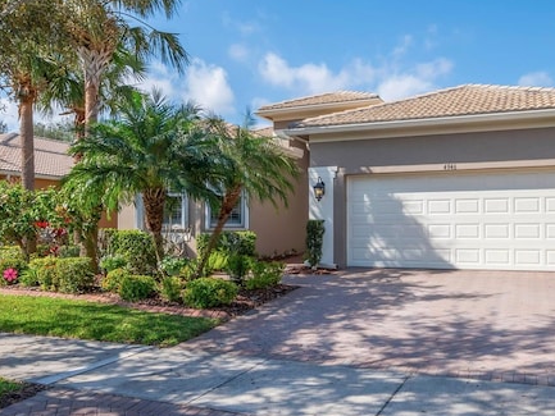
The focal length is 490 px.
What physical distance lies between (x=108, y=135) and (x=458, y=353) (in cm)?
717

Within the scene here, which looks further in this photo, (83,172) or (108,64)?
(108,64)

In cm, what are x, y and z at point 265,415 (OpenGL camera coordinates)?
(-10, -189, -442)

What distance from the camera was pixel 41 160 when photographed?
2289 cm

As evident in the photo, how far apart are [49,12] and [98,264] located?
6892 millimetres

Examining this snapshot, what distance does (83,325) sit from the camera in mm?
8011

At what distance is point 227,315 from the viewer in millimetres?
8409

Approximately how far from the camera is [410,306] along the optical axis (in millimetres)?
8677

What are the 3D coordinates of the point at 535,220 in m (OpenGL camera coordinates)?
(6.40, -0.32, -11.50)

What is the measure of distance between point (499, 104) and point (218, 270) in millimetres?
8442

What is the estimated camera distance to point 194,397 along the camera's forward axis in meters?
4.98

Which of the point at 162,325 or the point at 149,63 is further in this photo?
the point at 149,63

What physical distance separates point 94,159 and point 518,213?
32.0 feet

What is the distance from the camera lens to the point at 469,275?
452 inches

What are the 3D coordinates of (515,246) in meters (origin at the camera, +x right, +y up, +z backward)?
(6.00, -0.97, -11.70)

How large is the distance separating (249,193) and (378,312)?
11.6 feet

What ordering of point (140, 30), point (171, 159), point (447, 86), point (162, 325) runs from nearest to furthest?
point (162, 325)
point (171, 159)
point (140, 30)
point (447, 86)

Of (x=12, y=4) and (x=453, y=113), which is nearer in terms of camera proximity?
(x=12, y=4)

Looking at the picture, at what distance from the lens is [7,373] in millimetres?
5975

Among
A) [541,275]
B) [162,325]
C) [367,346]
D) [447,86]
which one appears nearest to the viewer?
[367,346]

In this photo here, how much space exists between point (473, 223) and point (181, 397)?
9.51m

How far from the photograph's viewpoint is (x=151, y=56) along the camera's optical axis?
13627mm

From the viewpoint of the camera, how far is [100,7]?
871cm
